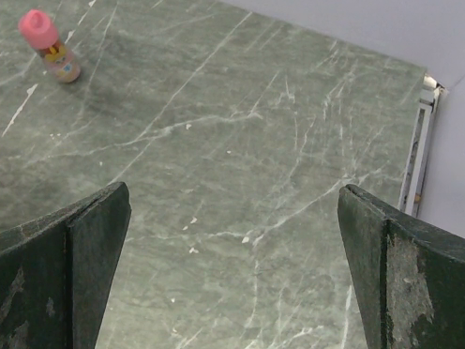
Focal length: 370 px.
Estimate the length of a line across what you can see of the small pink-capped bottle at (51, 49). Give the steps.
True size ≈ 12.4 cm
Opposite edges: (27, 12), (72, 80)
Size in the image = √((72 - 27)² + (80 - 12)²) = 82 px
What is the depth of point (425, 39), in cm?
58.5
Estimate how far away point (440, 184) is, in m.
0.544
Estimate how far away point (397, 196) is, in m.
0.549
